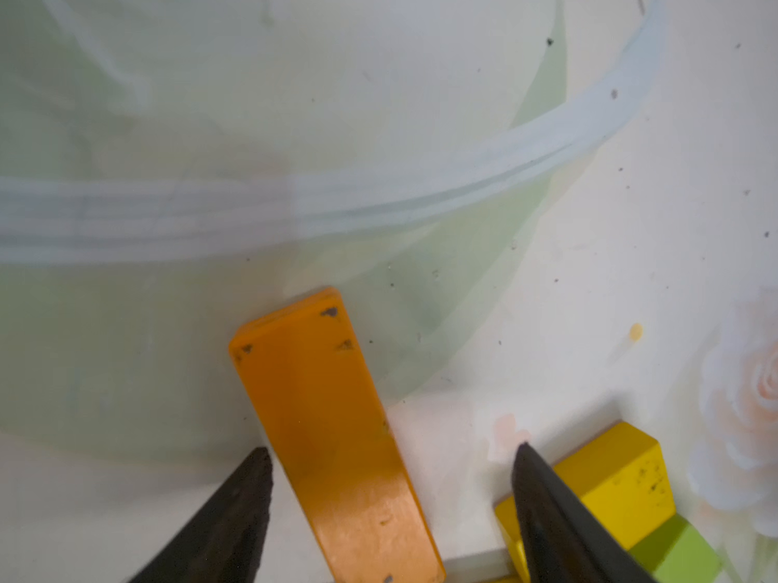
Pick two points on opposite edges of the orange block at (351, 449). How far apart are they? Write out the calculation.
Actual size ≈ 2.9 cm
Endpoints: (287, 475), (391, 434)
Size in the image = √((391 - 287)² + (475 - 434)²) = 112 px
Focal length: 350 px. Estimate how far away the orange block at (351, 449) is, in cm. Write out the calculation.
Distance = focal length · actual size / size in the image = 350 · 2.9 / 112 = 9.1 cm
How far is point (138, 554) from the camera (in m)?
0.099
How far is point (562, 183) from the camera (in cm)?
12.0
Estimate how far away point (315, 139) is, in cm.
9.9
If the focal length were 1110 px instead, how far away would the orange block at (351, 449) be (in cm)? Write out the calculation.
Distance = focal length · actual size / size in the image = 1110 · 2.9 / 112 = 28.7 cm
